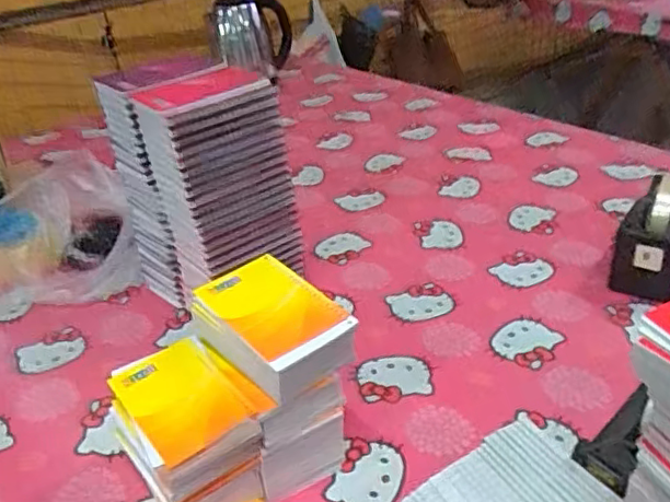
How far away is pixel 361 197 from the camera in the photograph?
3.586 feet

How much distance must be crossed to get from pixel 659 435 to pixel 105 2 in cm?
156.1

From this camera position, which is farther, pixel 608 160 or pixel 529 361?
pixel 608 160

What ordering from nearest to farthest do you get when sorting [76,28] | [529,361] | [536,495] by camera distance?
[536,495] < [529,361] < [76,28]

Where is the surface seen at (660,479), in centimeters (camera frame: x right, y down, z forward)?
(18.8, 13.2, 37.4)

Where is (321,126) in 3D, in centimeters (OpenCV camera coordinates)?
(-2.8, -26.2, 139.3)

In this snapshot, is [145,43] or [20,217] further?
[145,43]

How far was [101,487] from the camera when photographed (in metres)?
0.635

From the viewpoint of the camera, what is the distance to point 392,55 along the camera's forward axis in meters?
2.070

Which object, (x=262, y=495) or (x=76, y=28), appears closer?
(x=262, y=495)

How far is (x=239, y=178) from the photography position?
2.490 ft

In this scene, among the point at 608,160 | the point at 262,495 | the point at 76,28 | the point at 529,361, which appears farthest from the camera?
the point at 76,28

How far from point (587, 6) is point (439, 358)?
1842 mm

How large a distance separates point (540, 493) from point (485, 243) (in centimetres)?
48.7

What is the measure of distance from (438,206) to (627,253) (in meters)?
0.317

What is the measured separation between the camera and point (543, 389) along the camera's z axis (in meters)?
0.686

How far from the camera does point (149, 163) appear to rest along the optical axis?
757 mm

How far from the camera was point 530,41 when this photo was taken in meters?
2.598

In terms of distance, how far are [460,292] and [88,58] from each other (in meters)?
1.196

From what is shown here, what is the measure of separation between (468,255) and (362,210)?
0.714 feet

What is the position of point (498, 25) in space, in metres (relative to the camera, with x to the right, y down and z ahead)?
(0.612, -0.843, 2.450)

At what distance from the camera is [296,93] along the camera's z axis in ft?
4.996

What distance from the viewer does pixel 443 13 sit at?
226.0cm
